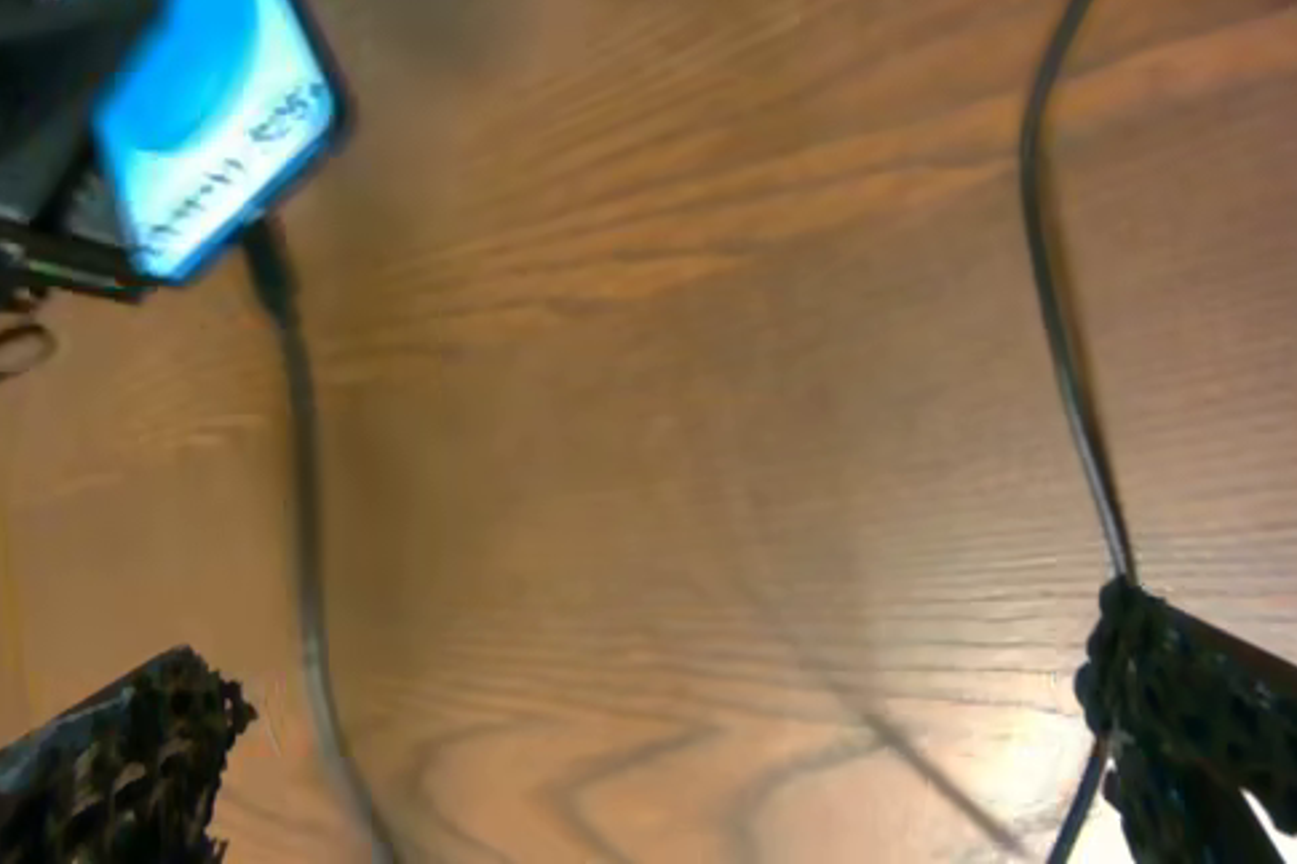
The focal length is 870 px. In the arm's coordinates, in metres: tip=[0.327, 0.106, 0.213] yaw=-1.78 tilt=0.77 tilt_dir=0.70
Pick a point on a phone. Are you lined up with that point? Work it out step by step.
Phone: at (212, 62)
Where the gripper would land if lowered straight down: (1057, 501)
Error right in the image ≈ -0.158 m
Error up in the image ≈ 0.118 m
Image right, in the arm's axes = (cos(yaw), sin(yaw)) = (cos(-1.78), sin(-1.78)) = (-0.208, -0.978)
Image up, in the arm's axes = (-sin(yaw), cos(yaw)) = (0.978, -0.208)
Move = error right · image right + error up · image up = -0.158 · (-0.208, -0.978) + 0.118 · (0.978, -0.208) = (0.148, 0.130) m
Goal = tip + move = (0.327, 0.106) + (0.148, 0.130) = (0.475, 0.236) m
Length of the move = √(0.148² + 0.130²) = 0.197 m
Lined up (within 0.02 m)? 0.197 ≥ 0.02, so no
